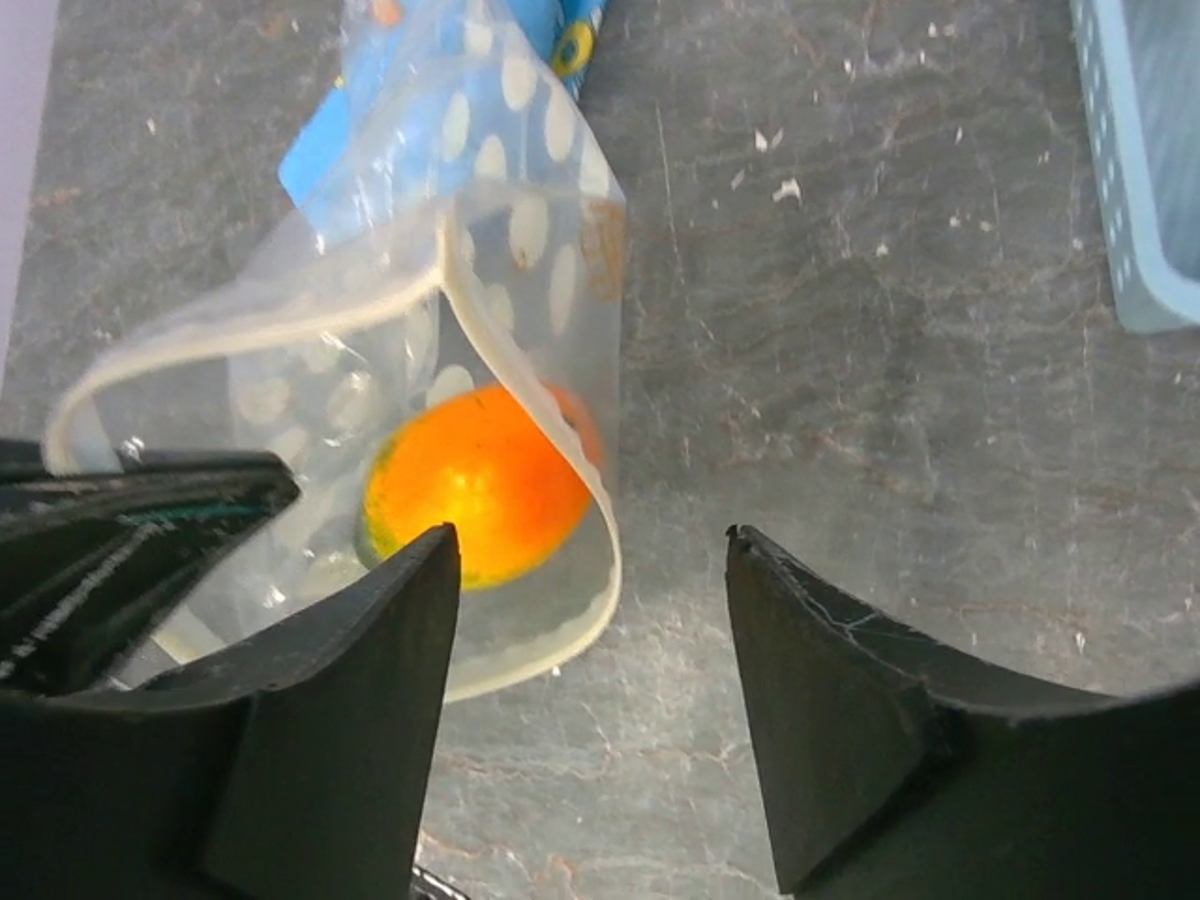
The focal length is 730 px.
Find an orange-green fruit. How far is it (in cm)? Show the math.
Location: (469, 464)
Opposite edges: (403, 425), (525, 573)
Span in pixels = sqrt((525 - 403)**2 + (573 - 425)**2) = 192 px
True span ~ 5.2 cm
Distance = focal length * true span / span in pixels = 730 * 5.2 / 192 = 19.8 cm
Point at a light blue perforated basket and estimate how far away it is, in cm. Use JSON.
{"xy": [1148, 224], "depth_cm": 18.2}
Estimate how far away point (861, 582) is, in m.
0.28
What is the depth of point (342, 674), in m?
0.08
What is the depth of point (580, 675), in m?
0.33
